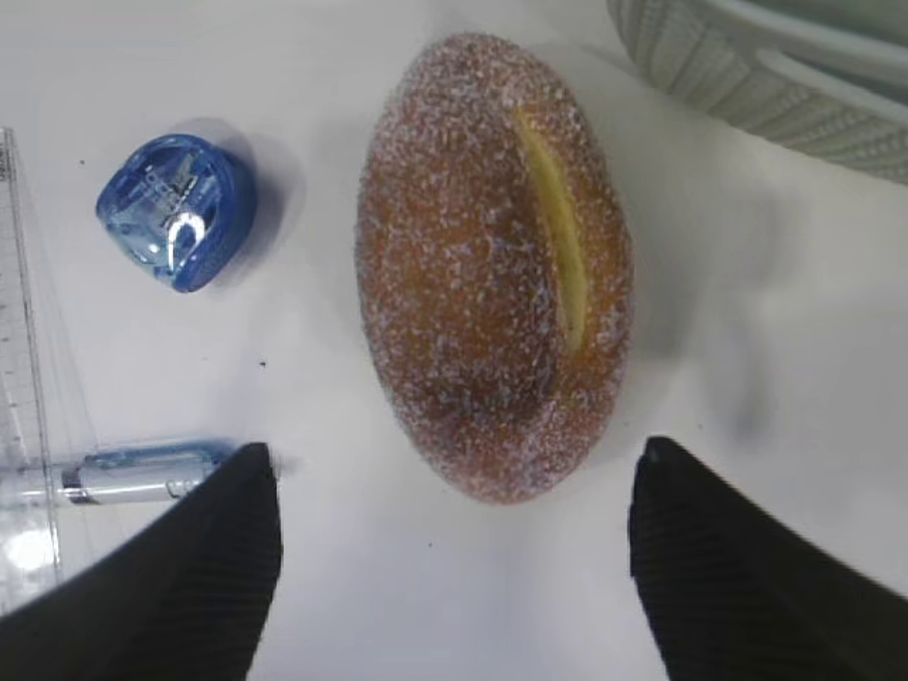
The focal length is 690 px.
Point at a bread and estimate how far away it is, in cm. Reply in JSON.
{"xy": [497, 270], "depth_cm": 13.9}
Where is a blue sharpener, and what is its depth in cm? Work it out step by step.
Location: (178, 206)
Edges: (135, 261), (226, 152)
Size in pixels = √((226 - 135)² + (261 - 152)²) = 142 px
Physical size ≈ 4.0 cm
Distance from the camera = focal length · physical size / size in pixels = 690 · 4.0 / 142 = 19.4 cm
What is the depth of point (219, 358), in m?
0.210
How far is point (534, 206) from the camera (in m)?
0.142
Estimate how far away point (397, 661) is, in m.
0.205
